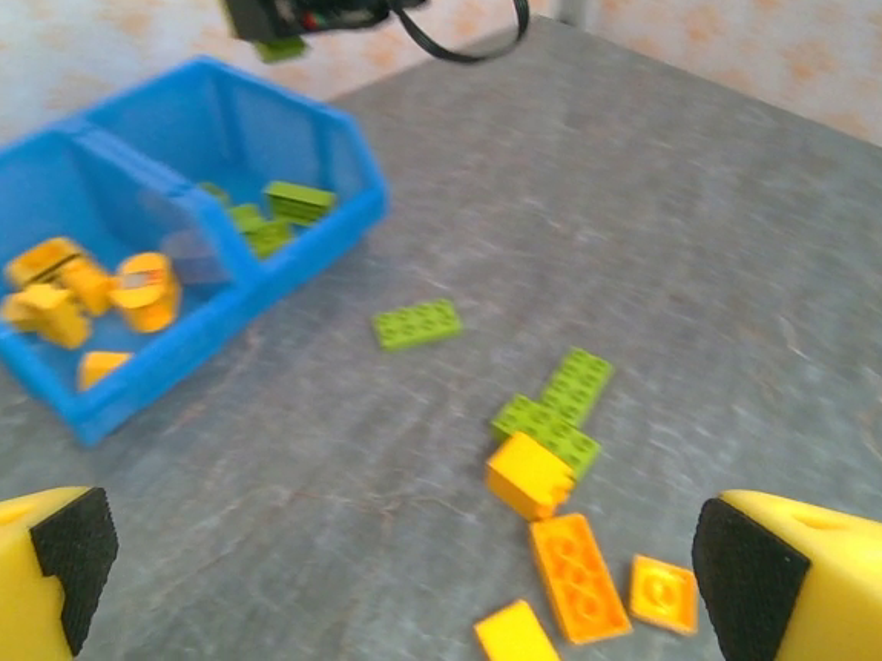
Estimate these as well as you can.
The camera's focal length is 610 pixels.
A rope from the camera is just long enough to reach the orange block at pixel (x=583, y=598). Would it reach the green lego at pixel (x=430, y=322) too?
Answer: no
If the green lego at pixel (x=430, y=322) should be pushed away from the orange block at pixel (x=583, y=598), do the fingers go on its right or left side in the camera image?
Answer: right
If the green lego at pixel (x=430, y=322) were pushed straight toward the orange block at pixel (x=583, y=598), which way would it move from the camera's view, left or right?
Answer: right
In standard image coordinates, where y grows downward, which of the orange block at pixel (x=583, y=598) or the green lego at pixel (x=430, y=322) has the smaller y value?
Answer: the green lego
